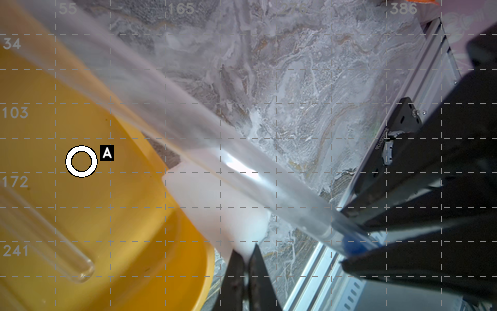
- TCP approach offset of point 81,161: 2.1in
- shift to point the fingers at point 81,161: left 5.0in; up 0.9in
